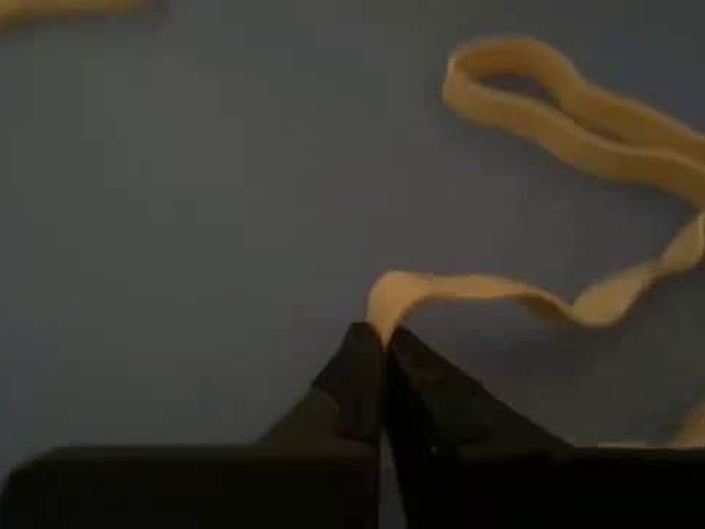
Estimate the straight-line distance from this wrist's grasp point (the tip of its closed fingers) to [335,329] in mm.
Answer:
35

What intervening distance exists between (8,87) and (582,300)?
9.56 inches

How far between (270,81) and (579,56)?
0.482ft

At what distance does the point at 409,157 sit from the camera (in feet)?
0.61

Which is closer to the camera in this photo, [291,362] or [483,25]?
[291,362]

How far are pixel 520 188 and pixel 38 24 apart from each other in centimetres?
24.1

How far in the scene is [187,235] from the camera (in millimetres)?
160

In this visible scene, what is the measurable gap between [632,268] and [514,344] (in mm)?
53

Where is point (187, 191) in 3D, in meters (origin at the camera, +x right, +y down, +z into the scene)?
(-0.060, -0.026, 0.171)

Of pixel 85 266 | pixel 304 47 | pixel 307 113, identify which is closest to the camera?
pixel 85 266

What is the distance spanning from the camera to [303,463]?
1.37 inches

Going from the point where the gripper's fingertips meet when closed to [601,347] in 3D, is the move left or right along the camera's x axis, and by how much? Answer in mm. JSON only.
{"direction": "right", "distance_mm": 66}

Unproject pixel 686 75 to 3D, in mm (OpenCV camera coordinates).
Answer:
(155, -88, 223)

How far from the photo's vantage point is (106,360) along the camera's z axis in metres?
0.13

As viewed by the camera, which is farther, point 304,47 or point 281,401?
point 304,47

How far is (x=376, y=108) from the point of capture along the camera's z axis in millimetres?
202

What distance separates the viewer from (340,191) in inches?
6.84

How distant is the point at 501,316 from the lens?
5.79 inches

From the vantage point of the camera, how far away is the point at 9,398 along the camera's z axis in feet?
0.41

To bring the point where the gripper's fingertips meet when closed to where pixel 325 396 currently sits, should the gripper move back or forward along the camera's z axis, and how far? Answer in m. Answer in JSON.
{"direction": "back", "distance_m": 0.038}

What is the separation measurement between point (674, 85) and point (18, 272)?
0.28 metres

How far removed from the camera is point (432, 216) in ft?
0.55

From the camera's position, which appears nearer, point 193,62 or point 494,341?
point 494,341

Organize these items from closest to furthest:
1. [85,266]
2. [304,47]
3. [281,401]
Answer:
[281,401], [85,266], [304,47]

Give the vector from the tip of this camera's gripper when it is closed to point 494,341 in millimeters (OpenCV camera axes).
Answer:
(34, 3, 33)

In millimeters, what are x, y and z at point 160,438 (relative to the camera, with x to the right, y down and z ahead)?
(-50, 45, 122)

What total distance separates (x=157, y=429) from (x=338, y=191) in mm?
98
